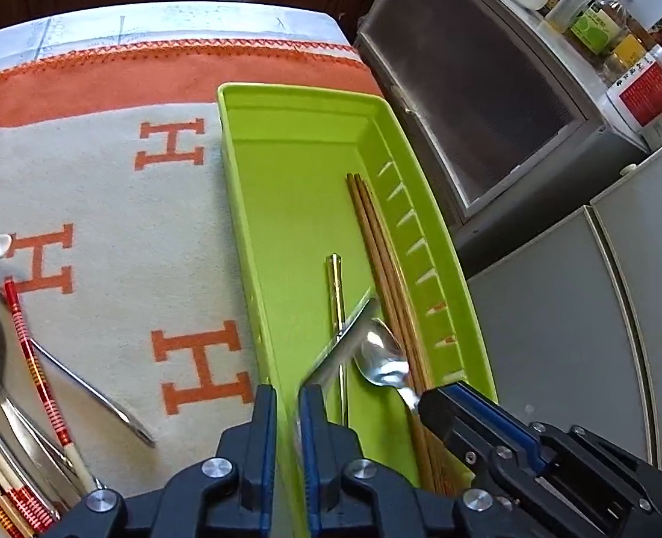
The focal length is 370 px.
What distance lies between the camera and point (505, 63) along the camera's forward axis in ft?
1.63

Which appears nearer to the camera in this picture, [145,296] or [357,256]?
[145,296]

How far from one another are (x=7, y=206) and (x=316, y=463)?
0.762 feet

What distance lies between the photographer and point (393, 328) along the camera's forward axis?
0.708 ft

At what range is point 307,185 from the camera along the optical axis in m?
0.24

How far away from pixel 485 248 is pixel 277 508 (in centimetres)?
63.5

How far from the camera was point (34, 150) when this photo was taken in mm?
183

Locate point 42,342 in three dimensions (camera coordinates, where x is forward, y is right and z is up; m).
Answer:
(0.146, -0.148, -0.035)

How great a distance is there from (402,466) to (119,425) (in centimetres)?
15.5

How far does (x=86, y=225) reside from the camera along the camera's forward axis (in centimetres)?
18.0

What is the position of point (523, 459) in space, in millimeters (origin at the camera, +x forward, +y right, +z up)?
(109, 73, -66)

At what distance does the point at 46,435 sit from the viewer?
128mm

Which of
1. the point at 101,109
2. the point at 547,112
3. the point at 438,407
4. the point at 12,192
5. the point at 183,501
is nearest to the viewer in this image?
the point at 183,501

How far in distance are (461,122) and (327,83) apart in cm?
41.3

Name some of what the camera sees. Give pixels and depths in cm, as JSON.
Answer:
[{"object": "green tray", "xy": [235, 184], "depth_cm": 16.9}, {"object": "slim spoon", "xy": [334, 287], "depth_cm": 21.5}]

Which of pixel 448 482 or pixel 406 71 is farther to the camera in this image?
pixel 406 71

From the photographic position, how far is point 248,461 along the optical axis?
7.6 cm

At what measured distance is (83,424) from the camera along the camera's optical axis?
139mm
